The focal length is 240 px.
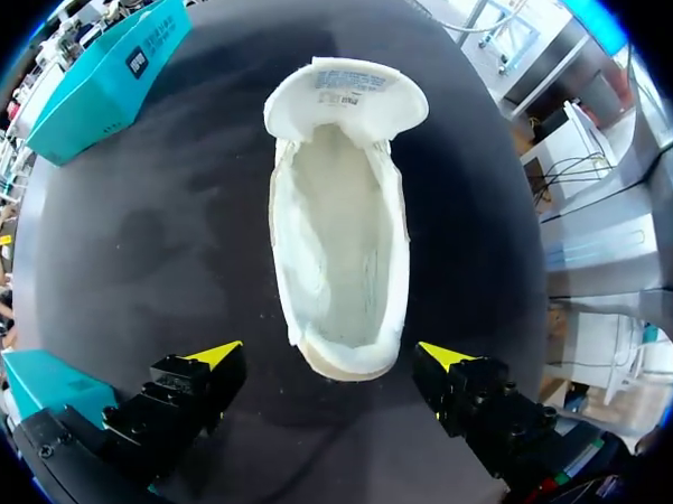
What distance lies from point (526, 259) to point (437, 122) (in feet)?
0.754

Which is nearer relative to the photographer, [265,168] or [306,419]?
[306,419]

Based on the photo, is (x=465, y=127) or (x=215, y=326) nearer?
(x=215, y=326)

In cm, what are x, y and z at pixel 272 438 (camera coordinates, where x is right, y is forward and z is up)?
(-6.9, 19.3, -20.3)

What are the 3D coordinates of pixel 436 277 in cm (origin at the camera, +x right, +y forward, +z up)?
(10.7, 23.8, -2.7)

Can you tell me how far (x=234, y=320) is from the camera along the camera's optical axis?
21.3 cm

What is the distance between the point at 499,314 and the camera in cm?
23.8

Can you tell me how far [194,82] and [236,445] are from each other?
0.519 metres

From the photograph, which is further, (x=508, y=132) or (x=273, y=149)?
(x=508, y=132)

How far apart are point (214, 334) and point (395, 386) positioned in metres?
0.196

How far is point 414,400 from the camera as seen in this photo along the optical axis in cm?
21.3

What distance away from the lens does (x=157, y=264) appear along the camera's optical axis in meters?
0.213

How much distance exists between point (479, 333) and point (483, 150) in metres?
0.252

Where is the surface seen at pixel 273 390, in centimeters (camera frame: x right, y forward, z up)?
(-6.3, 20.4, -14.0)

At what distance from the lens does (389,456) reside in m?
0.198

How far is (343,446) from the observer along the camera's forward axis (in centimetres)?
19.8

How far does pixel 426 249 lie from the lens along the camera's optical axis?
242 millimetres

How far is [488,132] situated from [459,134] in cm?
7.1

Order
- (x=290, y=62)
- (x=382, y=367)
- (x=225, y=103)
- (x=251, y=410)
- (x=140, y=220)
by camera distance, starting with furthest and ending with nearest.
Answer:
1. (x=290, y=62)
2. (x=225, y=103)
3. (x=140, y=220)
4. (x=251, y=410)
5. (x=382, y=367)

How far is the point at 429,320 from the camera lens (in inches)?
9.04

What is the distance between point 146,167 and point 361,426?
1.372 feet

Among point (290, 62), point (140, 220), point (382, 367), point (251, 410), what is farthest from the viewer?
point (290, 62)

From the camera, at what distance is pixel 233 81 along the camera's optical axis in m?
0.263
